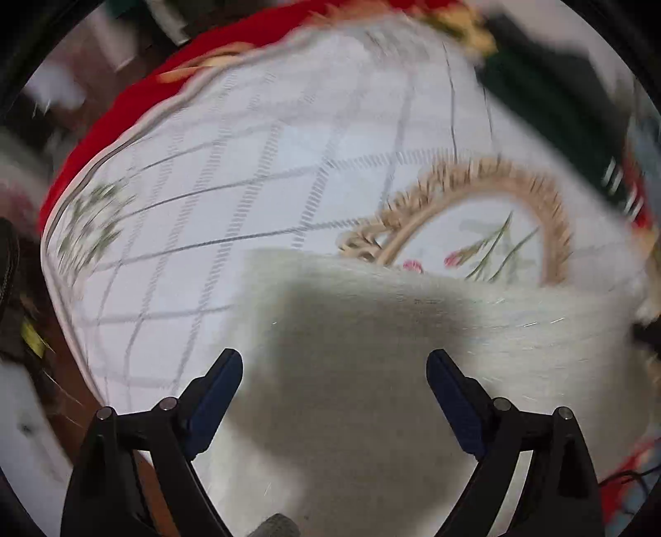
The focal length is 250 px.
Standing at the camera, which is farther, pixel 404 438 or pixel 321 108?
pixel 321 108

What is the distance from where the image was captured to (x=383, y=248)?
7.42 inches

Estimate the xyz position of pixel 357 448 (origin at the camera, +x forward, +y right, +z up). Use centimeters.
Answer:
(14.6, 1.9, -11.6)

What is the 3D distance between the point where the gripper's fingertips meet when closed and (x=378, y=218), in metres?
0.113

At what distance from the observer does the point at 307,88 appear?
9.57 inches

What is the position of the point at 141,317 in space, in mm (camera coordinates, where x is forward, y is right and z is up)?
(172, -163, -32)

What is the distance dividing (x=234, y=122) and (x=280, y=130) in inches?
2.48

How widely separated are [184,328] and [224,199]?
117 mm

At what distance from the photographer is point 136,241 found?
0.193 meters

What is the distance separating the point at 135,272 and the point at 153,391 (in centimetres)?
10.8

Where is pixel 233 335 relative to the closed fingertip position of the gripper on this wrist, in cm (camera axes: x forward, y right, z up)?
(4.0, -7.0, -0.5)

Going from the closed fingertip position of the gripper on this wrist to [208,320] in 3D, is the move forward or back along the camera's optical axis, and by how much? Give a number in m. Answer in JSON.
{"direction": "forward", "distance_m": 0.044}

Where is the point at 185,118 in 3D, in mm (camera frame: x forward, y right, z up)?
(233, -184, 206)

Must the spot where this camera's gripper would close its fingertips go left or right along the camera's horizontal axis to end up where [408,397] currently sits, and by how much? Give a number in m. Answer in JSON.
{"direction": "right", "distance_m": 0.054}

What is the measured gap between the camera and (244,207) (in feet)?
0.661

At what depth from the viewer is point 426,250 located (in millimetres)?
186

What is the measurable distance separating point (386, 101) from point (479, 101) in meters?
0.153

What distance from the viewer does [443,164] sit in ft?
0.694

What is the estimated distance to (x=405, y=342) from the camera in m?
0.164

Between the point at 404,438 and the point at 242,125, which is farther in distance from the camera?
the point at 242,125

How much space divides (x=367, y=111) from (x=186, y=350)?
0.964 ft

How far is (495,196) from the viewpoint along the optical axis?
19.7 centimetres

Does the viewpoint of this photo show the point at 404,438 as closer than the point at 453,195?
Yes

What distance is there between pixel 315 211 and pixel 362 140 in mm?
96

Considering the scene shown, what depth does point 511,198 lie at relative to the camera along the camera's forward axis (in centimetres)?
19.5
